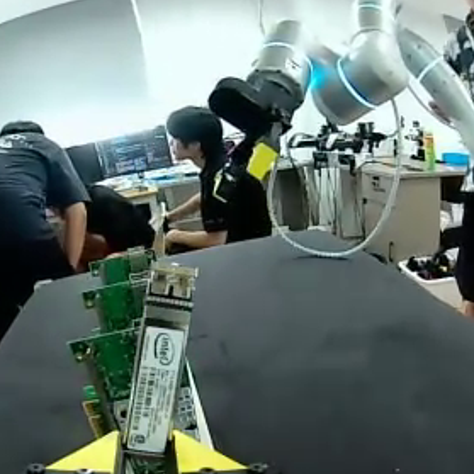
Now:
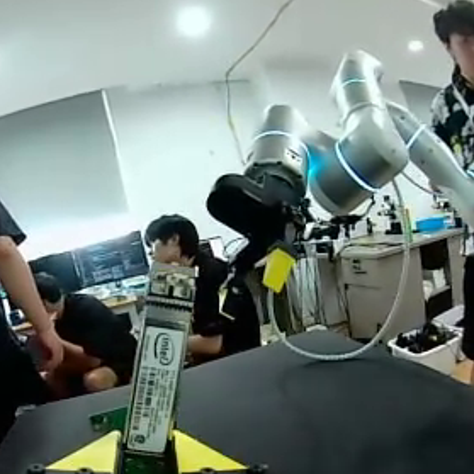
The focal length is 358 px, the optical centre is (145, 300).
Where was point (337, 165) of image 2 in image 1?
[337, 79]
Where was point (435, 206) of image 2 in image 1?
[465, 143]
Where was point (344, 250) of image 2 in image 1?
[365, 165]
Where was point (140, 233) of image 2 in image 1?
[163, 126]
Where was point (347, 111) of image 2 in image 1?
[356, 31]
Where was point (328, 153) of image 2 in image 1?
[330, 68]
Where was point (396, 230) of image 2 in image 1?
[420, 156]
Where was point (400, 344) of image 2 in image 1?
[410, 267]
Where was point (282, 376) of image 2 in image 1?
[276, 267]
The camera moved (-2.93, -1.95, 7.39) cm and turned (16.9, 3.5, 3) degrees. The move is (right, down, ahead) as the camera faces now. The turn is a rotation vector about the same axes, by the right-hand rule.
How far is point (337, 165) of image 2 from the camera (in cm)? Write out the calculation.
In image 1: (337, 79)
Lens distortion: too large to triangulate
Depth ≈ 45.3 cm
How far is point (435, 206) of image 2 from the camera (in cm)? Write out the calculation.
In image 1: (465, 143)
Lens distortion: too large to triangulate
Depth ≈ 277.8 cm
